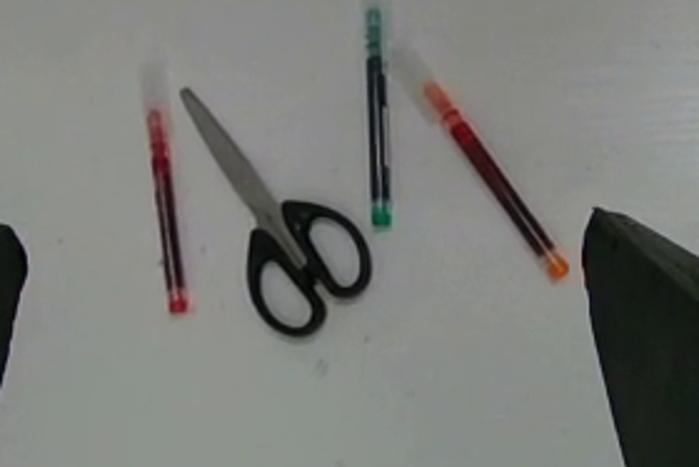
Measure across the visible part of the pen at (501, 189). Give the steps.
Physical size ≈ 13.9 cm
Edges: (394, 50), (565, 272)
Apparent size = √((565 - 394)² + (272 - 50)²) = 280 px
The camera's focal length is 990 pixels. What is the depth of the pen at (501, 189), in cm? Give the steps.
Depth = focal length × physical size / apparent size = 990 × 13.9 / 280 = 49.1 cm
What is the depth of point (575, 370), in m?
0.420
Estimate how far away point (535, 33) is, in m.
0.471
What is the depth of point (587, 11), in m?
0.464
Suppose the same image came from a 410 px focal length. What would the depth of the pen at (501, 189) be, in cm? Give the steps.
Depth = focal length × physical size / apparent size = 410 × 13.9 / 280 = 20.4 cm
